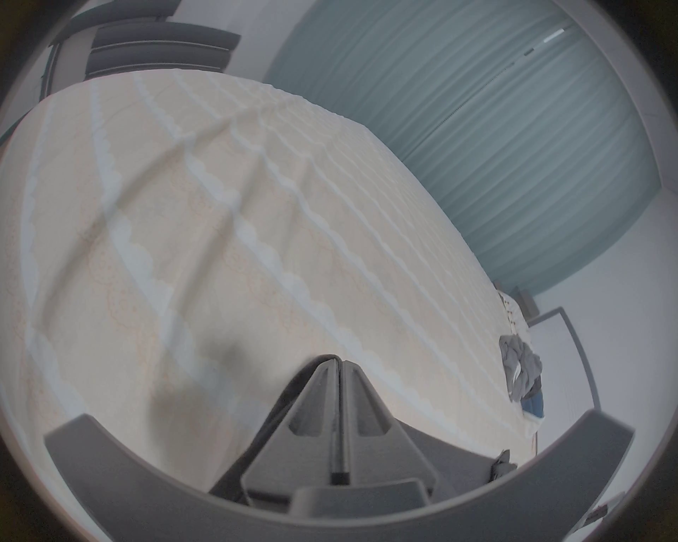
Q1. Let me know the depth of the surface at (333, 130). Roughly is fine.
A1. 42 cm.

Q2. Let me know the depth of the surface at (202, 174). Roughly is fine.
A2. 12 cm.

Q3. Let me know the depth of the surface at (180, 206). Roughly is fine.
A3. 10 cm.

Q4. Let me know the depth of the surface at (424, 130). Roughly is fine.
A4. 106 cm.

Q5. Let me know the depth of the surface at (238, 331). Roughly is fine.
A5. 9 cm.

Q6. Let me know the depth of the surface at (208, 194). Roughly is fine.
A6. 12 cm.

